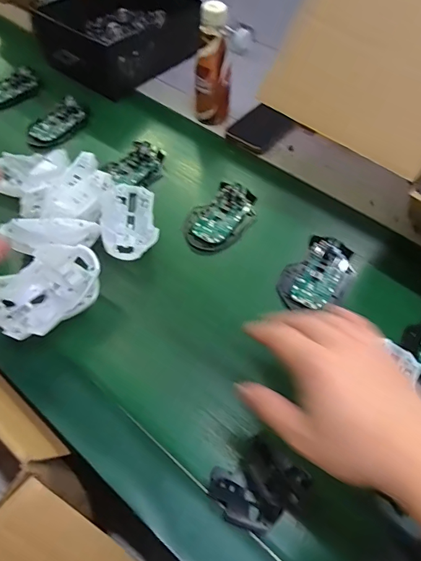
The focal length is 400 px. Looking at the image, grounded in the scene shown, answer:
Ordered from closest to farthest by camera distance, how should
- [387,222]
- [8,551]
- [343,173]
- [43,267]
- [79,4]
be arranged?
[8,551]
[43,267]
[387,222]
[343,173]
[79,4]

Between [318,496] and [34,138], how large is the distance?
0.602 m

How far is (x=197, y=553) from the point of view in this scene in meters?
0.338

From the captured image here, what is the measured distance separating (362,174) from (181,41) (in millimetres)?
396

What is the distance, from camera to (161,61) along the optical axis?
0.692 metres

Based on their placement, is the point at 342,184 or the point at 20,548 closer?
the point at 20,548

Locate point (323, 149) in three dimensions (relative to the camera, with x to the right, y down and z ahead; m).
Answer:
(0.177, -0.205, 0.620)

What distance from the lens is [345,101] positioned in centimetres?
42.8

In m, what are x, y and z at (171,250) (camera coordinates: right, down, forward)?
(-0.074, -0.056, 0.744)

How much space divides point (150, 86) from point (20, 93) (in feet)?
0.717

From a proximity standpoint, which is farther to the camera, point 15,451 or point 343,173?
point 343,173

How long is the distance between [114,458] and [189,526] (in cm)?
8.9

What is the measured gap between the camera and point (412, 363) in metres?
0.408

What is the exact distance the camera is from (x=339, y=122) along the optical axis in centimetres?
43.6

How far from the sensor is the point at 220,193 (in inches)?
21.25

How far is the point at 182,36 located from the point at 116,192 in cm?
37.0

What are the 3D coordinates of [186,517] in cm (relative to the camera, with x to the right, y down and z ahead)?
(-2.1, 21.0, 35.1)

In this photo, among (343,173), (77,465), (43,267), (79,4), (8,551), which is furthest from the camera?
(79,4)

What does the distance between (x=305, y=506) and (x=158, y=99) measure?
65.6 cm

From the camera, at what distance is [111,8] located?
74.3 cm

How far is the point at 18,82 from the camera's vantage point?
69.0 centimetres

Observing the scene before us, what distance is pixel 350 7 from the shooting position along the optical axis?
0.392m

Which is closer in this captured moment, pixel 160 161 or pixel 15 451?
pixel 15 451
